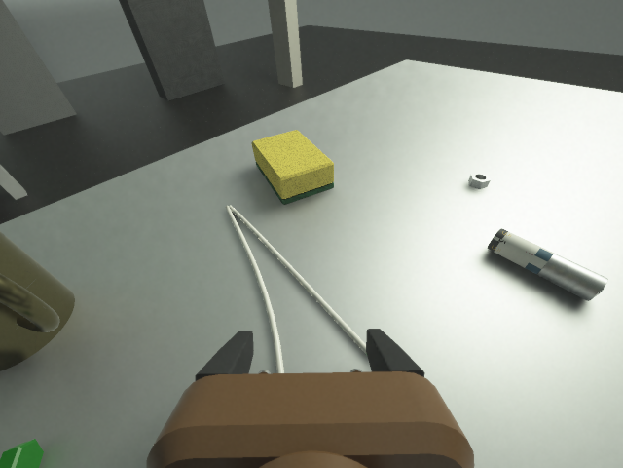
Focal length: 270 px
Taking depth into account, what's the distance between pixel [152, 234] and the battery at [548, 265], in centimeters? That's roughly 31.5 cm.
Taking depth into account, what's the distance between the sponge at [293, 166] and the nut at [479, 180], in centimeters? That's roughly 18.2 cm.
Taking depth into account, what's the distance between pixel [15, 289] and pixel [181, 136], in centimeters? That's roughly 214.4 cm.
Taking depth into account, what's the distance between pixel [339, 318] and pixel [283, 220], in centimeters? That's roughly 11.1 cm.
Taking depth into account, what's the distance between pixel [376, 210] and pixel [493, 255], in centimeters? That's roughly 10.0 cm.
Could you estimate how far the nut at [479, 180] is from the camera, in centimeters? Looks like 26.7 cm.
